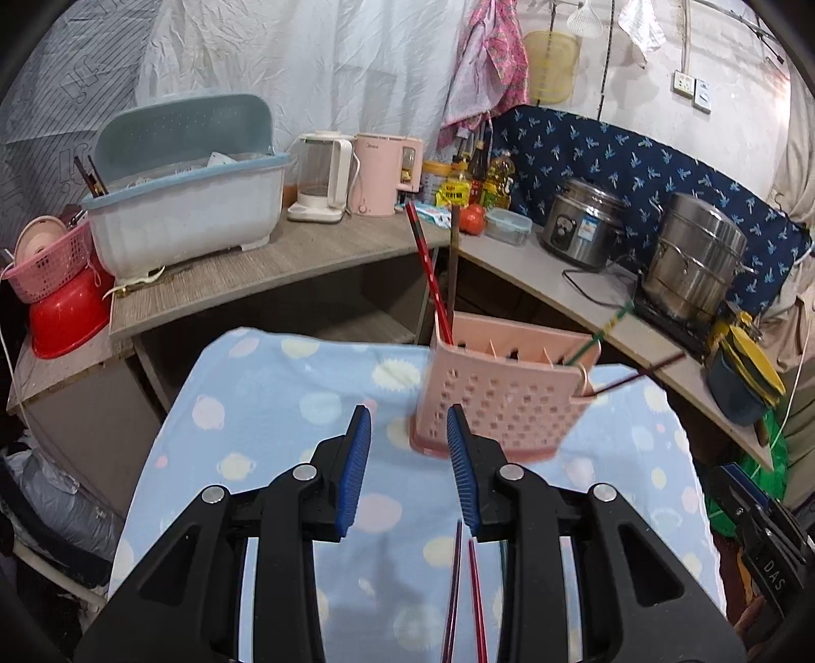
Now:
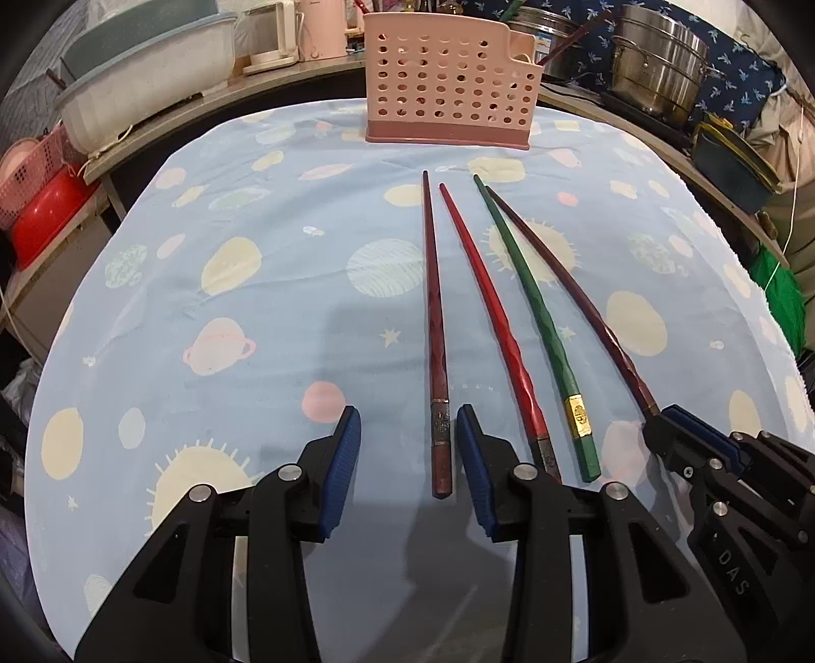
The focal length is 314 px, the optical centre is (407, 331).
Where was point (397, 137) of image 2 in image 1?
[440, 452]
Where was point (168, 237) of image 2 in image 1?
hidden
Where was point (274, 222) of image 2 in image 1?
[334, 566]
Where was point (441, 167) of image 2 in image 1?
hidden
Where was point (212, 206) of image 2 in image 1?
hidden
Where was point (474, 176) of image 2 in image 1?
hidden
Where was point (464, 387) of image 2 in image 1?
out of view
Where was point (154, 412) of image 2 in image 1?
out of view
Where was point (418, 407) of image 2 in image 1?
out of view
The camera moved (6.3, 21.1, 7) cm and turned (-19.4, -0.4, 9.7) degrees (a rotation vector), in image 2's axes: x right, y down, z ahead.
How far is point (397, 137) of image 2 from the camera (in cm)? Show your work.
Match in image 1: (440, 452)
Lens distortion: too large to triangulate
Estimated depth ≈ 28.3 cm
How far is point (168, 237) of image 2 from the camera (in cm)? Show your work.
Match in image 1: hidden, so can't triangulate
Estimated depth ≈ 20.3 cm
